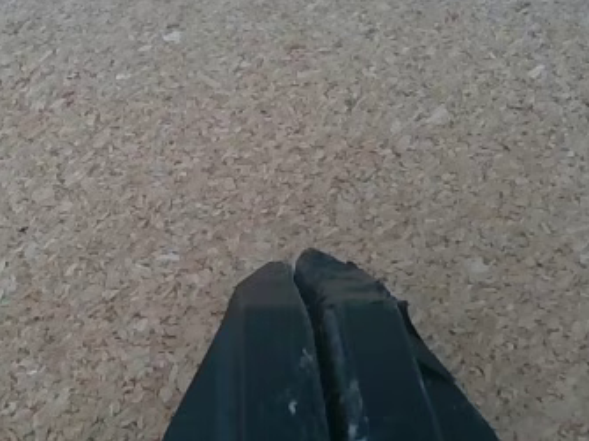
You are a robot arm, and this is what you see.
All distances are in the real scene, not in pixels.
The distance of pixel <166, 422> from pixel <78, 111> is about 6.9cm.
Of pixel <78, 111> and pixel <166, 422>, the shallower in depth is pixel <166, 422>.
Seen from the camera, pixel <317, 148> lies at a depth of 12.7cm.
